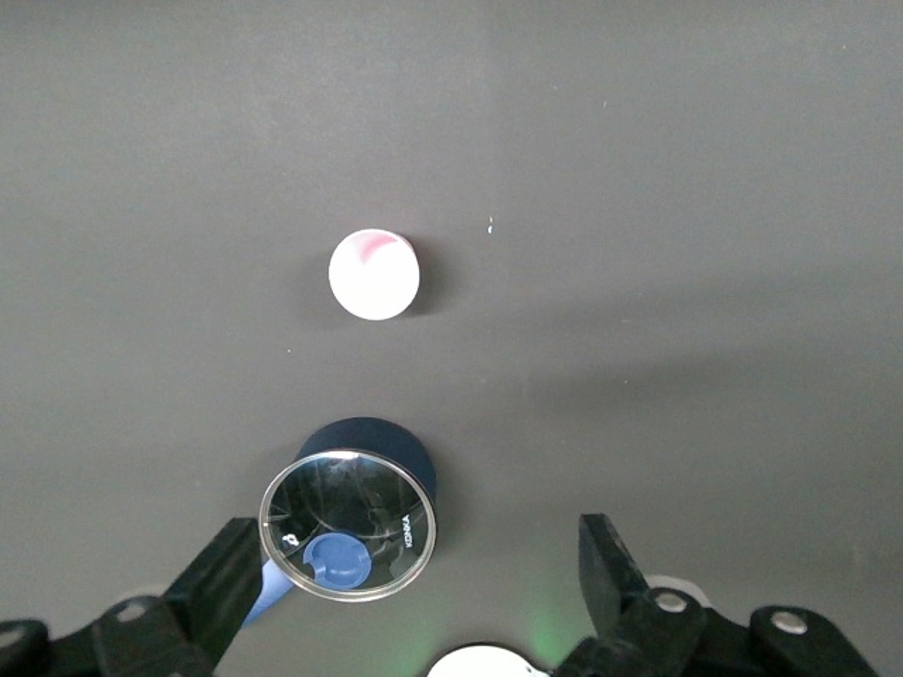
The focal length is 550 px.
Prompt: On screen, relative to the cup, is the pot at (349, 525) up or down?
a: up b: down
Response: b: down

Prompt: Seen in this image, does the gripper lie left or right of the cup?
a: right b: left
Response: a: right

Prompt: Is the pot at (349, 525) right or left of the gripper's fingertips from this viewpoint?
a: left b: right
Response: a: left

